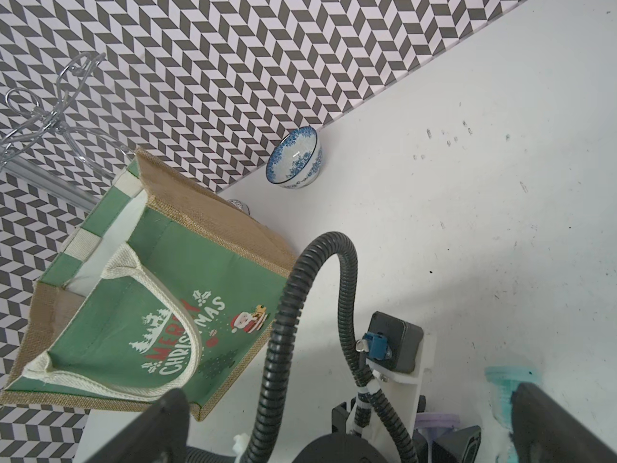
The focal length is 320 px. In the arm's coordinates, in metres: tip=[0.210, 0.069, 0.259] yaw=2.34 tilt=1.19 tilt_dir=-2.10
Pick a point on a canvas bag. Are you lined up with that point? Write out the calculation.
Canvas bag: pixel (170, 268)
Where the gripper would land if lowered straight down: (500, 454)
Offset right in the image ≈ -0.267 m
Offset up in the image ≈ 0.156 m
Image right, in the arm's axes = (cos(yaw), sin(yaw)) = (cos(2.34), sin(2.34)) = (-0.696, 0.718)
Image up, in the arm's axes = (-sin(yaw), cos(yaw)) = (-0.718, -0.696)
Move = offset right × image right + offset up × image up = -0.267 × (-0.696, 0.718) + 0.156 × (-0.718, -0.696) = (0.074, -0.300) m
Goal = tip + move = (0.210, 0.069) + (0.074, -0.300) = (0.284, -0.231) m
Distance to move = √(0.074² + (-0.300)²) = 0.309 m
Lined up (within 0.02 m)? 0.309 ≥ 0.02, so no
